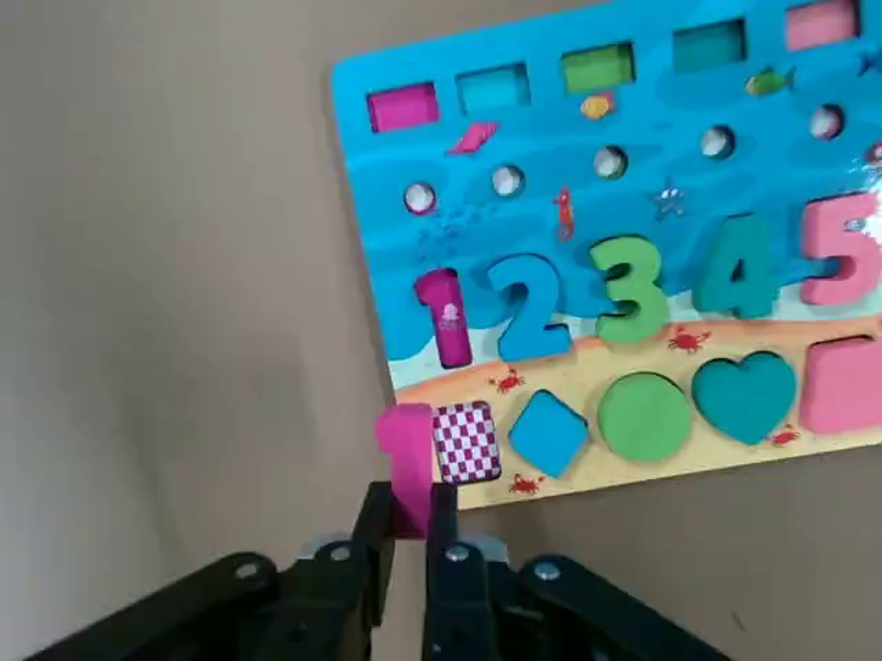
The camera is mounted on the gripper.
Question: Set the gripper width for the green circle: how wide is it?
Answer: Around 0.035 metres, I'd say.

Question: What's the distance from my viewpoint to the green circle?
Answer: I'd estimate 0.203 metres.

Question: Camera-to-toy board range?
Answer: That's 0.195 metres.

